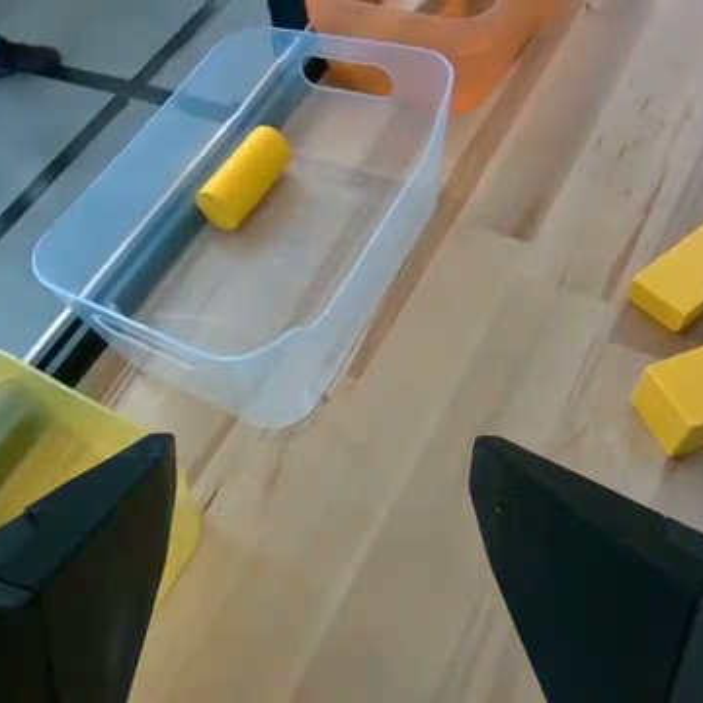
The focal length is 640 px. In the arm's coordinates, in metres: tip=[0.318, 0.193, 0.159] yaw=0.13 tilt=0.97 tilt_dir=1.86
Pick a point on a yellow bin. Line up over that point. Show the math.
Yellow bin: at (20, 469)
Spot straight below the gripper: (408, 648)
Gap right in the image ~ -0.188 m
Gap up in the image ~ 0.093 m
Image right, in the arm's axes = (cos(yaw), sin(yaw)) = (cos(0.13), sin(0.13)) = (0.992, 0.130)
Image up, in the arm's axes = (-sin(yaw), cos(yaw)) = (-0.130, 0.992)
Move = gap right * image right + gap up * image up = -0.188 * (0.992, 0.130) + 0.093 * (-0.130, 0.992) = (-0.199, 0.068) m
Goal = tip + move = (0.318, 0.193) + (-0.199, 0.068) = (0.119, 0.261) m
Distance to move = sqrt((-0.199)**2 + 0.068**2) = 0.210 m
Lined up before moving (within 0.02 m)? 0.210 >= 0.02, so no
